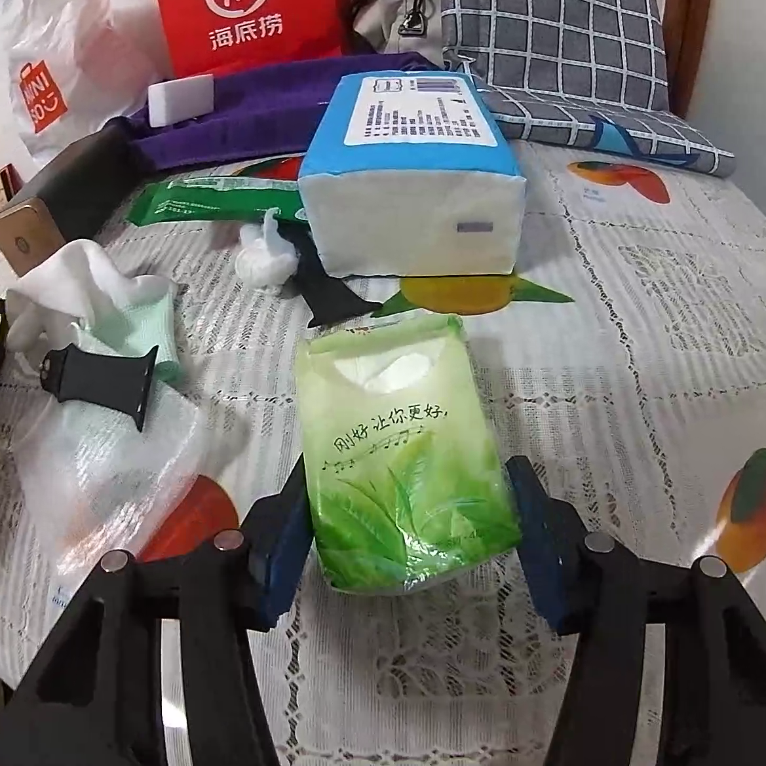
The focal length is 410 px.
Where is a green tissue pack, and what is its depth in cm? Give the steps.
Location: (407, 459)
Endpoints: (306, 473), (494, 437)
Size in pixels = √((494 − 306)² + (473 − 437)²) = 191 px
Actual size ≈ 5.0 cm
Depth = focal length × actual size ÷ size in pixels = 410 × 5.0 ÷ 191 = 10.7 cm
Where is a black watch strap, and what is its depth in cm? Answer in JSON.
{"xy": [99, 377], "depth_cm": 12.9}
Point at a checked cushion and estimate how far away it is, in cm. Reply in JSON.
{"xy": [557, 33], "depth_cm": 30.0}
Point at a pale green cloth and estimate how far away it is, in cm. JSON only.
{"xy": [138, 328], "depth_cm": 15.5}
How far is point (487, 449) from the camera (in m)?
0.10
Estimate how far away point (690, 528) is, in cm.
10.7
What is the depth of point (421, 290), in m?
0.17
